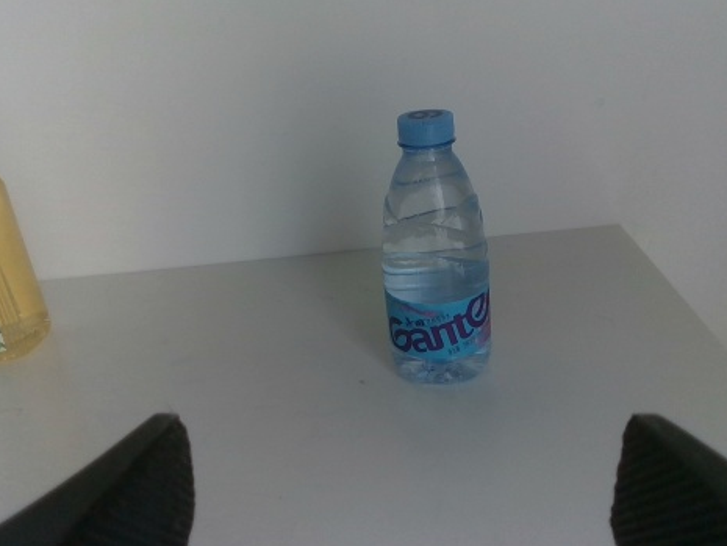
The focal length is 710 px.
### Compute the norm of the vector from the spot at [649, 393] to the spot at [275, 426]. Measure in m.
0.219

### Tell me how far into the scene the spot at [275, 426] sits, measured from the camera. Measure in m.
0.416

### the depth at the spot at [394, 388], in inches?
17.3

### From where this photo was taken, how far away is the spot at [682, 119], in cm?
59.2

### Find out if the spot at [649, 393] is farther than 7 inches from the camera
Yes

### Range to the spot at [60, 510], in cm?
8.4

